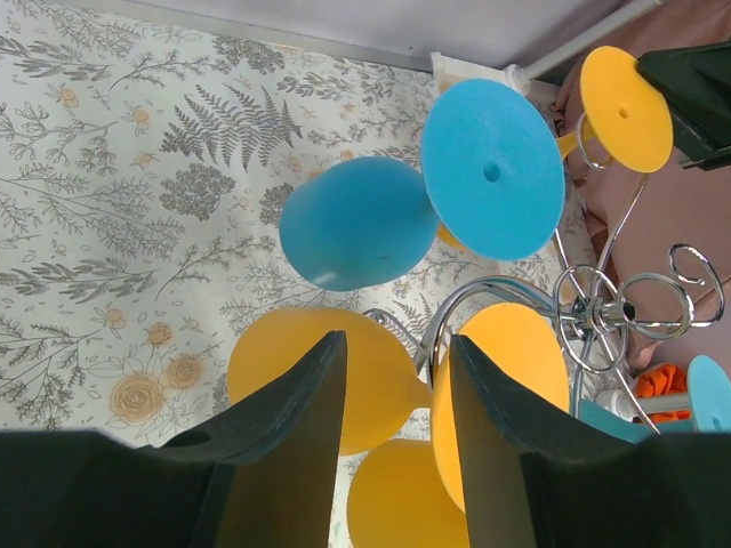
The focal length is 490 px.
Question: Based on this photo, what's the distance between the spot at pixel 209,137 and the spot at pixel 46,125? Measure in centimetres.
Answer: 13.6

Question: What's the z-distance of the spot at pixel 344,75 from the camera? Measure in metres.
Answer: 0.635

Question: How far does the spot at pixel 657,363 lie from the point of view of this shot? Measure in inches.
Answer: 31.5

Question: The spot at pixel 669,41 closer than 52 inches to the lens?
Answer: yes

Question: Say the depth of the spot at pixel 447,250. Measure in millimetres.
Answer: 645

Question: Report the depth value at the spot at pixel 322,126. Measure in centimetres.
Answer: 59.4

